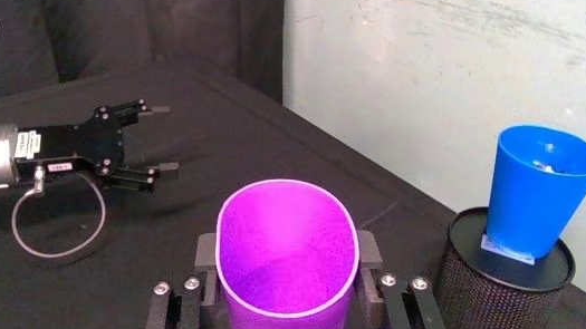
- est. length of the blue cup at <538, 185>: 9.8 centimetres
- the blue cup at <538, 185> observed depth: 28.0 centimetres
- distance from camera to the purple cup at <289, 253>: 17.4 centimetres
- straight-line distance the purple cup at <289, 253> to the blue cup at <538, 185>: 19.9 centimetres
